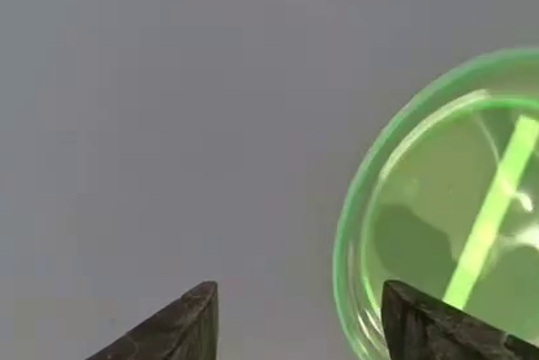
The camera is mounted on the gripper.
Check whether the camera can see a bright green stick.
yes
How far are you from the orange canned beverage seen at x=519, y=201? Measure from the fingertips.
orange canned beverage not visible
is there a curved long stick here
no
